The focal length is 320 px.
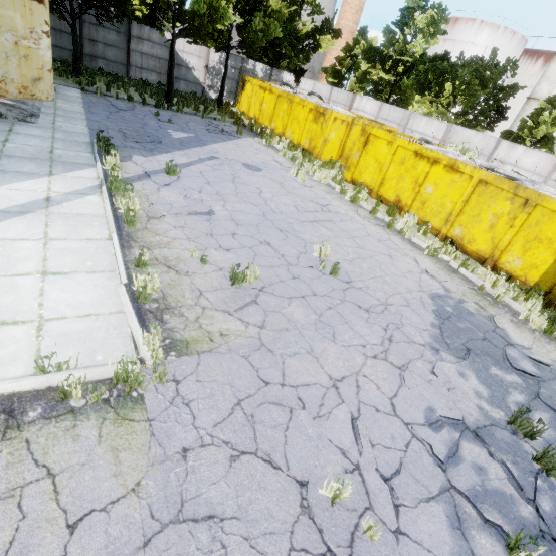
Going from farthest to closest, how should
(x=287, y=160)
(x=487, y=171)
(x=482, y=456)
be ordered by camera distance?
(x=287, y=160)
(x=487, y=171)
(x=482, y=456)

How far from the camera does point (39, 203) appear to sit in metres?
6.27

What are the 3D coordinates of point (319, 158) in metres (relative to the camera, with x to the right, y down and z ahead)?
(2.20, -6.41, 16.86)

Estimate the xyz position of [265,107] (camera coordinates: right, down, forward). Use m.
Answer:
(-0.80, -11.40, 20.87)

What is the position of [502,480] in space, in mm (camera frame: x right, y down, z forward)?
(2730, 2449, 4043)

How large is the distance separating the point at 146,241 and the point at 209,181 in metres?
4.47

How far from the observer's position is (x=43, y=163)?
7.79m

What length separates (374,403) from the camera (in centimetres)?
451

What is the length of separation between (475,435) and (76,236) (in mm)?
7052

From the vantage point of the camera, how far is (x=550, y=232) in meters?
8.86

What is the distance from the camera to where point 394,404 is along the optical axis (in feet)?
15.1

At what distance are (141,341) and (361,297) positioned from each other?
4396mm

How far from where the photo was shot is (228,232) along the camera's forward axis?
7.49 m

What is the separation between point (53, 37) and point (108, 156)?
1974 cm

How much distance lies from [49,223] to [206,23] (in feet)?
55.5

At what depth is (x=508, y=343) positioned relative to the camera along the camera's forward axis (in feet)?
22.6

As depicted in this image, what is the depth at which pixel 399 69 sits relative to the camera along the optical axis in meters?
23.4

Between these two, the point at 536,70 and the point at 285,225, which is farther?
the point at 536,70

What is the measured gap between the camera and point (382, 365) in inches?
205

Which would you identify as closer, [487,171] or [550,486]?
[550,486]

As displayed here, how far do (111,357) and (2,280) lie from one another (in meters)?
2.08

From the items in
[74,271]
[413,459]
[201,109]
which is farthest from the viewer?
[201,109]

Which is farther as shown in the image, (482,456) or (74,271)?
(74,271)
